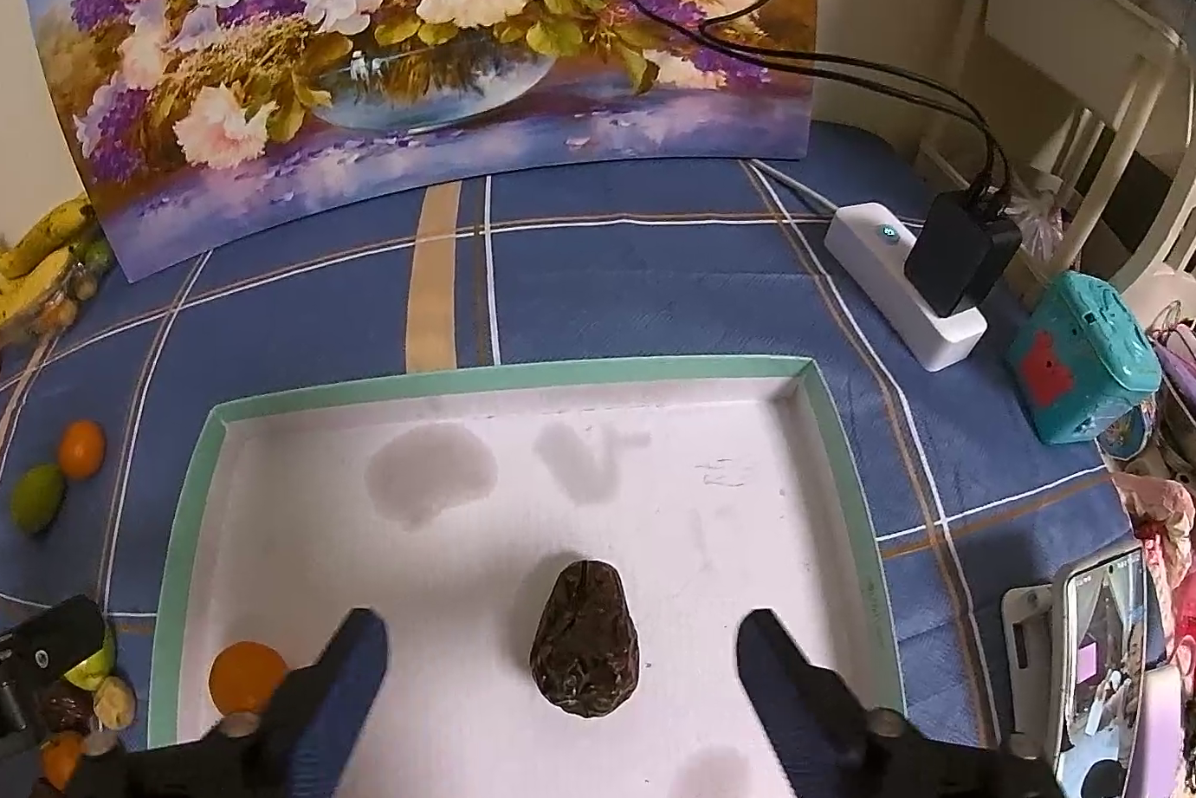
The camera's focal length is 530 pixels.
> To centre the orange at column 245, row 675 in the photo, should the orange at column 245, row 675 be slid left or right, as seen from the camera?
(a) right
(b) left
(a)
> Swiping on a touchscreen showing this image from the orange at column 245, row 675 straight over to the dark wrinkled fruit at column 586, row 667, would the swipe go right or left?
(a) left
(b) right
(b)
